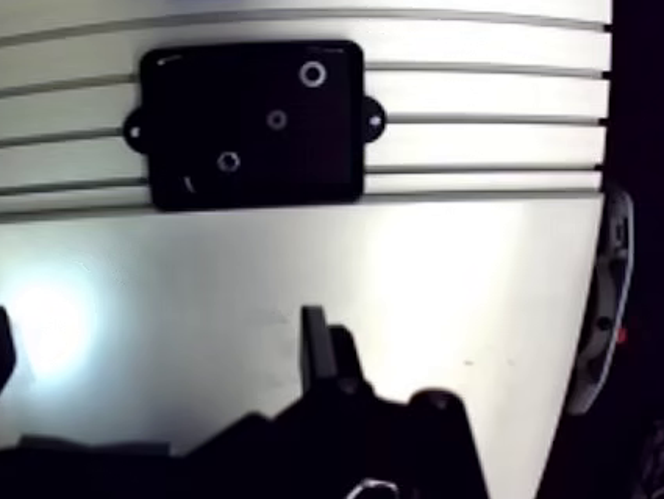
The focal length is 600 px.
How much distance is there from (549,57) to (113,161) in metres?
0.441

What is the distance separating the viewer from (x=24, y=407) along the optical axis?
0.620 meters

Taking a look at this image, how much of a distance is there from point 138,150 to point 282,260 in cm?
17.5

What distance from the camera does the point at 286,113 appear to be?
0.538m

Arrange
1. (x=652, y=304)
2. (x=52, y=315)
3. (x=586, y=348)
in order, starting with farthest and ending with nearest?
1. (x=652, y=304)
2. (x=586, y=348)
3. (x=52, y=315)

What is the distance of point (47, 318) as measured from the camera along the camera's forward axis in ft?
1.904

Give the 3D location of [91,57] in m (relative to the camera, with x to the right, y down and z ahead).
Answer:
(-0.218, -0.179, 0.499)

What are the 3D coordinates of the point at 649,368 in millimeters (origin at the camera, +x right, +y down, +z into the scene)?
(1170, 425, 1940)

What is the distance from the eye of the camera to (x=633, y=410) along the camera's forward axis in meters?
2.008

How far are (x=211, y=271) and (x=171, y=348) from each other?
0.101 meters

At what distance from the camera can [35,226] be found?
539 mm

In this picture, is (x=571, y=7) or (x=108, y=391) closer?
(x=571, y=7)

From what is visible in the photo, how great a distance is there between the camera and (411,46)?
0.533 m

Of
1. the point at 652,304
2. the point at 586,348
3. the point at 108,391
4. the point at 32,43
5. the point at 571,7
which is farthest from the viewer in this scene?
the point at 652,304

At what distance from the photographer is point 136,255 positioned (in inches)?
22.32

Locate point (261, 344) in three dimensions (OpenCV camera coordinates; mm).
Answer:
(-73, 100, 620)

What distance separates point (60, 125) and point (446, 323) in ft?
1.455

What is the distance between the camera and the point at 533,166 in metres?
0.594

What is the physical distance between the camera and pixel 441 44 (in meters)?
0.535

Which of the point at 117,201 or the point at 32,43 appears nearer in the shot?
the point at 32,43

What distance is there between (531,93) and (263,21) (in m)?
0.272

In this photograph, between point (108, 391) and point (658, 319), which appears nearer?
point (108, 391)

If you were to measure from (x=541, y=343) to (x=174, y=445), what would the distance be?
444mm
